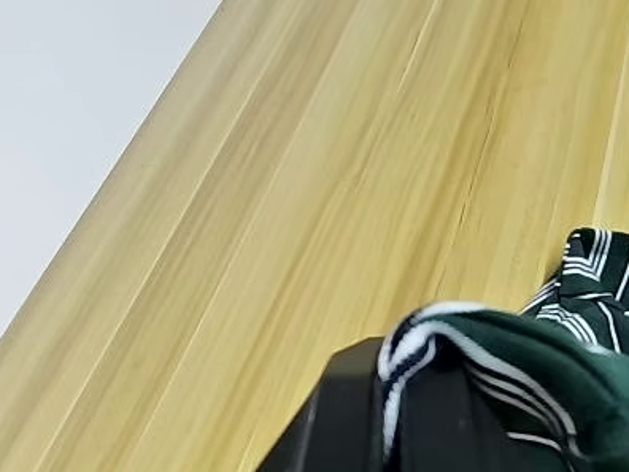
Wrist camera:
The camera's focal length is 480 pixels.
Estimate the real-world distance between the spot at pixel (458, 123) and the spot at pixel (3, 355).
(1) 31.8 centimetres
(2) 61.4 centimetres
(2)
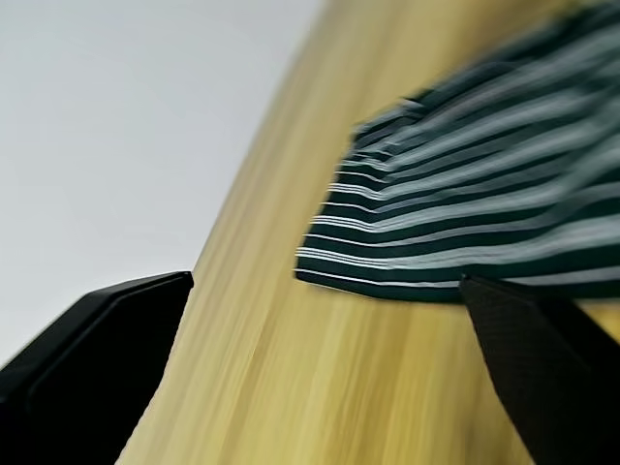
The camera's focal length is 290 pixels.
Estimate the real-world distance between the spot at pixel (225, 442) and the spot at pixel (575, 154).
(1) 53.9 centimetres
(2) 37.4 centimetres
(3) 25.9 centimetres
(2)
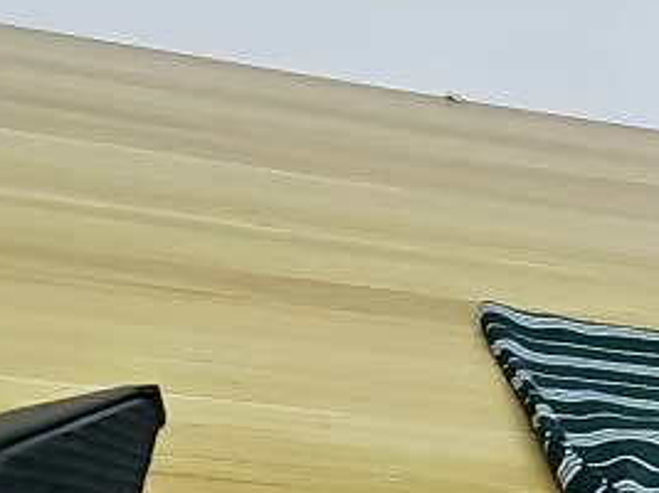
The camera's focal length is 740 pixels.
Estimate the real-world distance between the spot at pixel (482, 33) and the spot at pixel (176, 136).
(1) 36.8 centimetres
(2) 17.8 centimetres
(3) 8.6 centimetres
(1)
